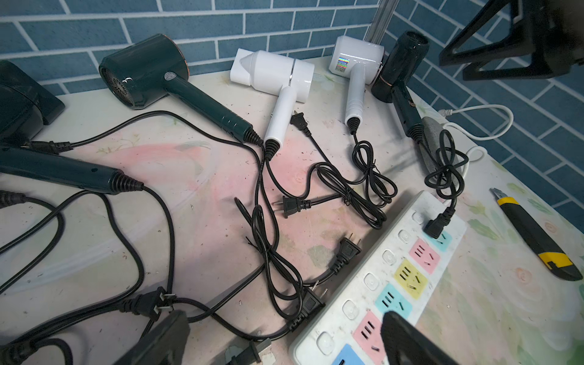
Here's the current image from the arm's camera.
Scanning this image left to right, as in English, would you reach the power strip after or before the centre? after
With sorted(objs, key=lambda o: o.x), would the black plug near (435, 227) appear before or after a detection at the image's centre column? after
